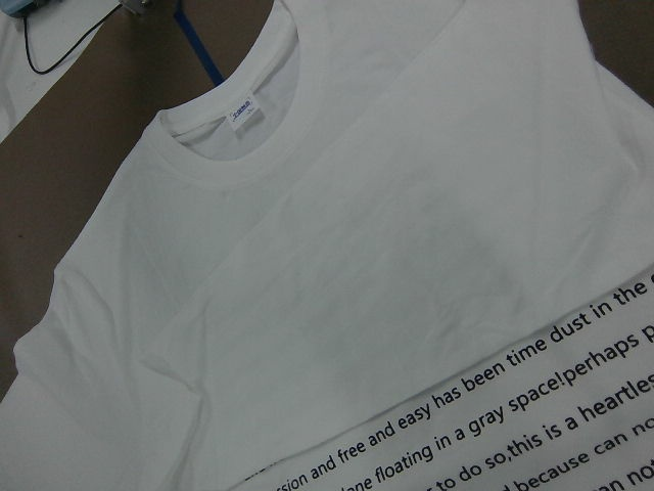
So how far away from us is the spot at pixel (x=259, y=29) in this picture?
Roughly 40.7 cm from the viewpoint.
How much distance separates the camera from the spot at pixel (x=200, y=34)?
It's roughly 43.2 cm from the lens.
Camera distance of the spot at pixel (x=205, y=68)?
42.5 cm, roughly.
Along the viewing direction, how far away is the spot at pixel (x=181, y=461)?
The camera is 38.1 cm from the spot at pixel (x=181, y=461).
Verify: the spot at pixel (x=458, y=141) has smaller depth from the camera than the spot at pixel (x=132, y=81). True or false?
true
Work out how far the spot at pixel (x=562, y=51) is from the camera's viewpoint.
The depth is 29.2 cm.
